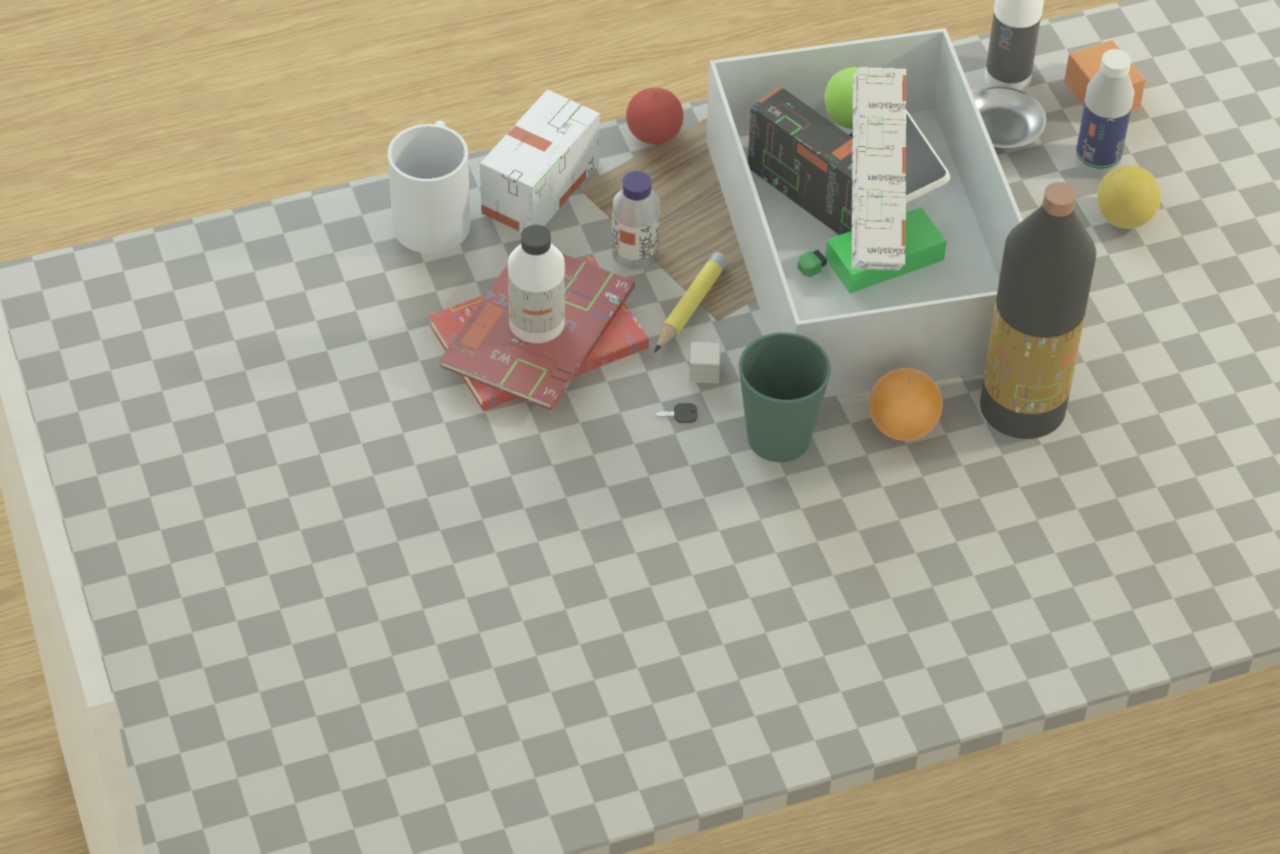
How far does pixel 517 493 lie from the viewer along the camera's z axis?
303.9 centimetres

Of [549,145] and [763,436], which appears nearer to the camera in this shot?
[763,436]

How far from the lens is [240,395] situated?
3.114 m

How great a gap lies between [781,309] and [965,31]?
180.3cm

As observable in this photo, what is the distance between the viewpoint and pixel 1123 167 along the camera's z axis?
3.253m

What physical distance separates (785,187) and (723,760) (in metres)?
0.723

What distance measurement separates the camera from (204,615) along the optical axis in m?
2.939

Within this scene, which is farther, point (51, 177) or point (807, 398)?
point (51, 177)

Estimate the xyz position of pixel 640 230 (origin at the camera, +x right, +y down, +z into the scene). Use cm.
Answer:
(0.1, -20.4, 318.5)

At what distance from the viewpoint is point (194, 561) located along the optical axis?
2979mm

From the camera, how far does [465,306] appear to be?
124.95 inches

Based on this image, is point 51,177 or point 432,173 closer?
point 432,173

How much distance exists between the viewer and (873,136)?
310.3 cm

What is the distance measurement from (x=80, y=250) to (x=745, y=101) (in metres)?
0.726

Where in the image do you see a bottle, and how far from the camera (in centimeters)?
(536,287), 306.6 centimeters

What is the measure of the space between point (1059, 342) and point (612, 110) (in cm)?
177.8

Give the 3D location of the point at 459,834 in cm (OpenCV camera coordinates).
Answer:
(-16.4, 37.0, 278.9)

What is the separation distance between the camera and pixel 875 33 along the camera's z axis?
15.668 feet
